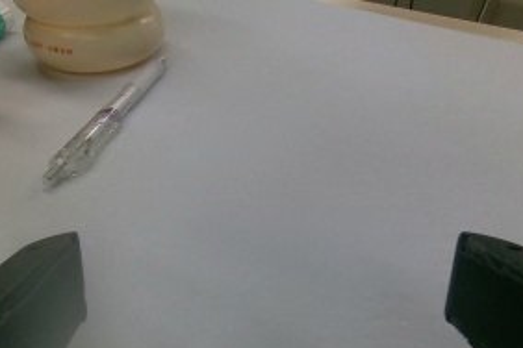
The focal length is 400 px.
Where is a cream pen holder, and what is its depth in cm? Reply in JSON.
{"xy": [89, 36], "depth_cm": 26.3}
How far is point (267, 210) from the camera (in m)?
0.19
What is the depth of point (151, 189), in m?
0.20
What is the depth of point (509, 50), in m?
0.31
